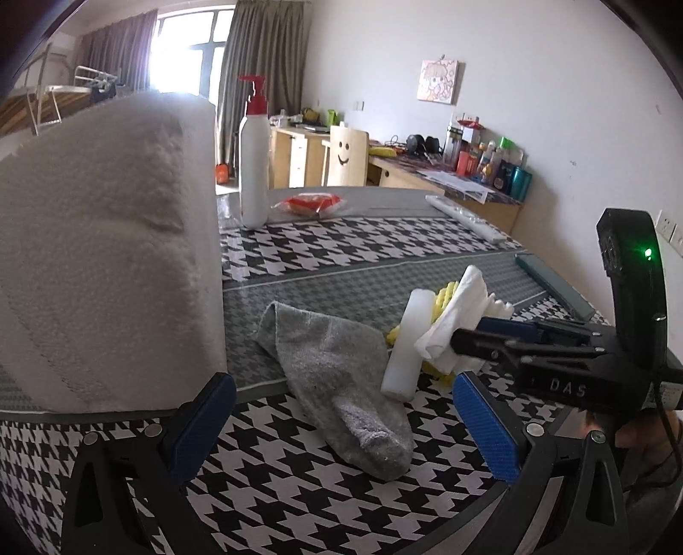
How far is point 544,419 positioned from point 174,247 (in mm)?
262

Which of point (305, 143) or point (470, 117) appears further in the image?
point (305, 143)

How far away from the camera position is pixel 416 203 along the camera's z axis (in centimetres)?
50.2

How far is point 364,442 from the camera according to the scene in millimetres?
116

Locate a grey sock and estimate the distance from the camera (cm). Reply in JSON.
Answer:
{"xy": [342, 376], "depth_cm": 15.5}

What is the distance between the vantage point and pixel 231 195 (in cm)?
40.8

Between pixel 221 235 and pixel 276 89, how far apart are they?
11.957ft

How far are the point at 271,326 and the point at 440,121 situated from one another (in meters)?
1.575

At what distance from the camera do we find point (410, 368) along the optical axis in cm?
16.5

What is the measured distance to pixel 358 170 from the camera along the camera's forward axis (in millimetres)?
1031

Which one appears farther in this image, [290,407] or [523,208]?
[523,208]

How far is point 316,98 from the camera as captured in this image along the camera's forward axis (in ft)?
8.070

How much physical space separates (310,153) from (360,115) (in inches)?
28.28

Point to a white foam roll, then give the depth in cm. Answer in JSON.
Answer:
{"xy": [408, 342], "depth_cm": 18.0}

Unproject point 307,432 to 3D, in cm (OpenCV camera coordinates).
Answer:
(-2.1, 7.8, 13.8)

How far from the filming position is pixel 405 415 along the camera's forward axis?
150mm

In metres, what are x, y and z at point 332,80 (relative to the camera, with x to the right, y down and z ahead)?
(-0.118, -2.273, 2.055)

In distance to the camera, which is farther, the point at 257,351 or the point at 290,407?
the point at 257,351

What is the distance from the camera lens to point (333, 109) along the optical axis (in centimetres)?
216.6

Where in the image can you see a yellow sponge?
(442,297)
